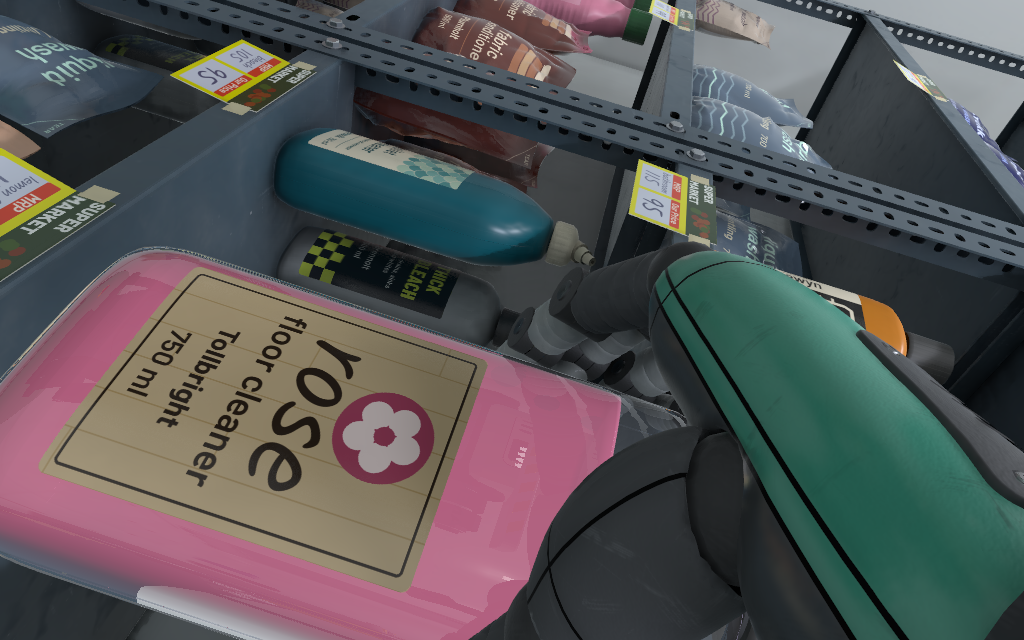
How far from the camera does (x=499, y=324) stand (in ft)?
1.860

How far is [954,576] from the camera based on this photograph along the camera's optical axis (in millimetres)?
67

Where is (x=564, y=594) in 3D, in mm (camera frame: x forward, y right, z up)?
(106, 8, -44)

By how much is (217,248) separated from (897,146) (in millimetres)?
953

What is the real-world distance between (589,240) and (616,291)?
3.254ft

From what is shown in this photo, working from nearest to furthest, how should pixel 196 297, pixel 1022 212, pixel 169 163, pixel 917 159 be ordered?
pixel 196 297 < pixel 169 163 < pixel 1022 212 < pixel 917 159

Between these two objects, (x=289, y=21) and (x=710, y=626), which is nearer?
(x=710, y=626)

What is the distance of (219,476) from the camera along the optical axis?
15.4 cm

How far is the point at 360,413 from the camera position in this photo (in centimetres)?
17.0

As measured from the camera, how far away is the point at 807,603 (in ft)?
0.245

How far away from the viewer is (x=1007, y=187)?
2.224 ft

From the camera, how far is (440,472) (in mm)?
165

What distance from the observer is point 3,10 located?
636mm

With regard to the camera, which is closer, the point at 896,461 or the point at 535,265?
the point at 896,461

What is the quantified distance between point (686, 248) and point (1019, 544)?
8.2cm

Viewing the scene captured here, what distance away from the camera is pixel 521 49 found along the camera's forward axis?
0.814 m

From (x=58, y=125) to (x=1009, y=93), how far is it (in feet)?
6.795

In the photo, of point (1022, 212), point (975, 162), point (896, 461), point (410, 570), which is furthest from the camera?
point (975, 162)

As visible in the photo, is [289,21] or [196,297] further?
[289,21]

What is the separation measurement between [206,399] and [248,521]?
0.034 m

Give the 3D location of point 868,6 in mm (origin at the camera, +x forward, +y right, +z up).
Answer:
(1674, 894, 786)

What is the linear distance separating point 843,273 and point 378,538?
3.400 feet

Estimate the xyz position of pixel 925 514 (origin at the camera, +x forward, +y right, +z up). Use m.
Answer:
(0.072, 0.045, -0.021)
